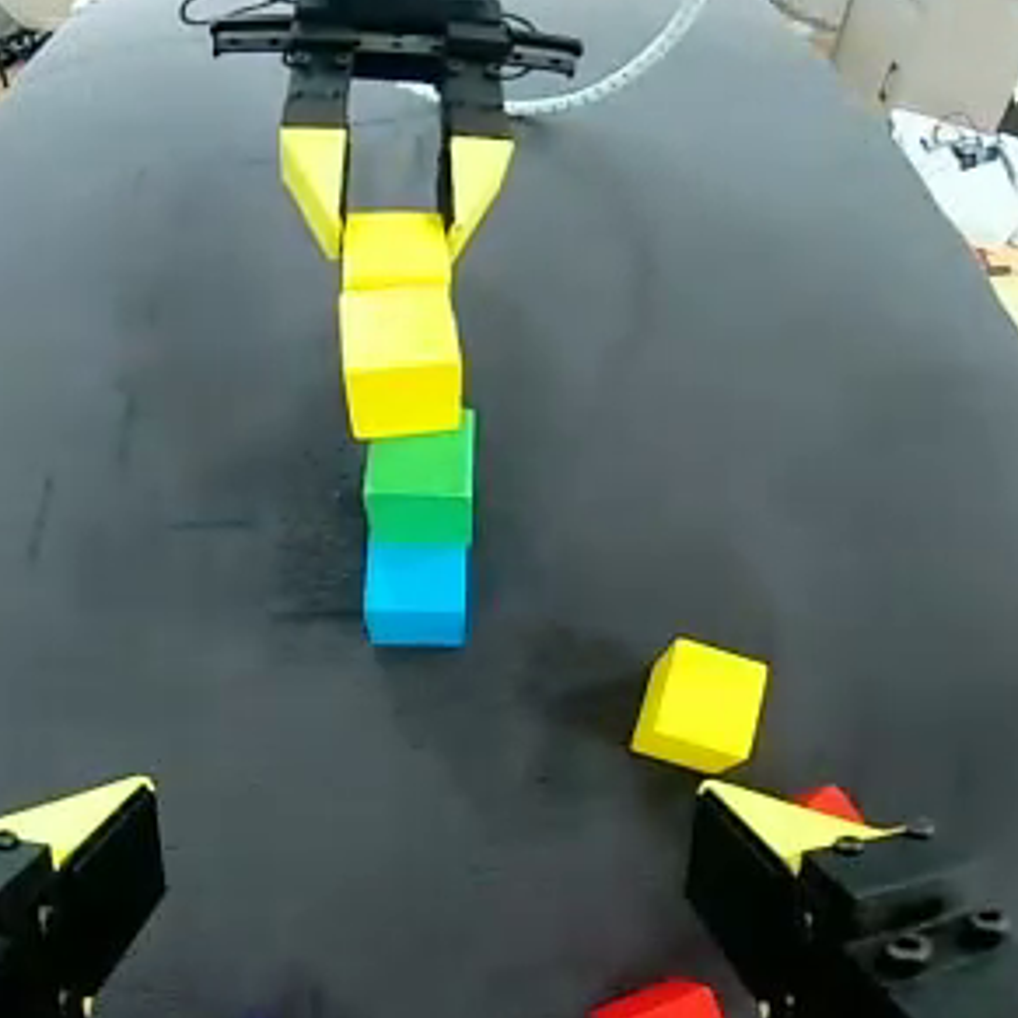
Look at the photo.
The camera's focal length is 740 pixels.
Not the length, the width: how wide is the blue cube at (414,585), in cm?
3.0 cm
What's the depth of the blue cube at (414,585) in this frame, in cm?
21.8 cm
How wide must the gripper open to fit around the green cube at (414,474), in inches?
1.2 in
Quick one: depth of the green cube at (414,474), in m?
0.203 m
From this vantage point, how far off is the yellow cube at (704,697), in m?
0.200 m
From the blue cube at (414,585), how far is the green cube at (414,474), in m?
0.036 m
